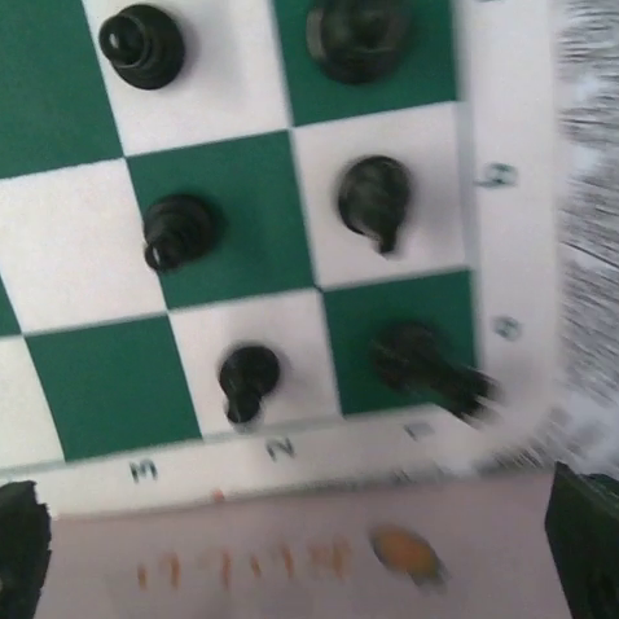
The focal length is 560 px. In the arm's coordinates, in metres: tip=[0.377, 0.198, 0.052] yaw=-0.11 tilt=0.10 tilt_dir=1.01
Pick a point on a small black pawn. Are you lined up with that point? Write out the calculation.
Small black pawn: at (140, 42)
Where the gripper would land: (302, 379)
Error right in the picture ≈ -0.027 m
Error up in the picture ≈ 0.078 m
Picture right, in the arm's axes = (cos(yaw), sin(yaw)) = (cos(-0.11), sin(-0.11)) = (0.994, -0.110)
Picture up, in the arm's axes = (-sin(yaw), cos(yaw)) = (0.110, 0.994)
Move = error right × picture right + error up × picture up = -0.027 × (0.994, -0.110) + 0.078 × (0.110, 0.994) = (-0.018, 0.081) m
Goal = tip + move = (0.377, 0.198) + (-0.018, 0.081) = (0.359, 0.279) m
Length of the move = √((-0.018)² + 0.081²) = 0.083 m
Lined up (within 0.02 m)? 0.083 ≥ 0.02, so no
